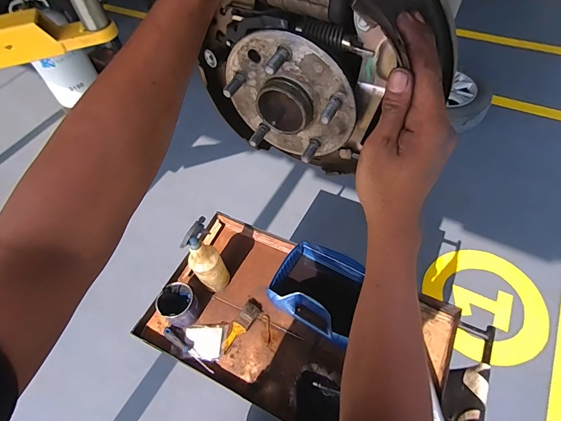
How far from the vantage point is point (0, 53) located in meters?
0.76

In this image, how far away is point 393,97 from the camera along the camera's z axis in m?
0.28

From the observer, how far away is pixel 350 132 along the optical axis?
0.36 metres

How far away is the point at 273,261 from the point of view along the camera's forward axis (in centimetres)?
109.5

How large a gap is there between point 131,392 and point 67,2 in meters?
1.61

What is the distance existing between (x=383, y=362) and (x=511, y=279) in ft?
5.86

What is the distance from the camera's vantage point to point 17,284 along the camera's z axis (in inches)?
8.88

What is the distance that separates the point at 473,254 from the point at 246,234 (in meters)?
1.36

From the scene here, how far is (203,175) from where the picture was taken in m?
2.34

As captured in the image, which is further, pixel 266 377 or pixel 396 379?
pixel 266 377

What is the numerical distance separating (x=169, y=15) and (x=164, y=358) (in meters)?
1.74

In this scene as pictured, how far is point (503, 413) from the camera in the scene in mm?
1592

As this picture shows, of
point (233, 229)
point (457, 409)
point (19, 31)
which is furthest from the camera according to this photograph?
point (233, 229)

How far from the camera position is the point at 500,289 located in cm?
173.7

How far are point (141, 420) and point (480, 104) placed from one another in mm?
2742

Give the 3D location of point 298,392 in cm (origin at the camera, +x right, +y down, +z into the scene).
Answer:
(4.6, 46.5, 86.5)

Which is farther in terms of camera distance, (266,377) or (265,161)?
(265,161)

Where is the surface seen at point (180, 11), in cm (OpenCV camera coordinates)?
(-7.7, -15.3, 26.1)

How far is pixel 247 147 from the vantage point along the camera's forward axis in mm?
2356

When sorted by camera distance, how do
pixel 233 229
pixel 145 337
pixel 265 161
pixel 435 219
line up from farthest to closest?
pixel 265 161, pixel 435 219, pixel 233 229, pixel 145 337

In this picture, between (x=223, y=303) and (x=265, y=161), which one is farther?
(x=265, y=161)

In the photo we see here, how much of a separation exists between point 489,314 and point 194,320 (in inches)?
59.80

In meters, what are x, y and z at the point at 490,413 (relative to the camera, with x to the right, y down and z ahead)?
(1.007, 0.972, 1.628)
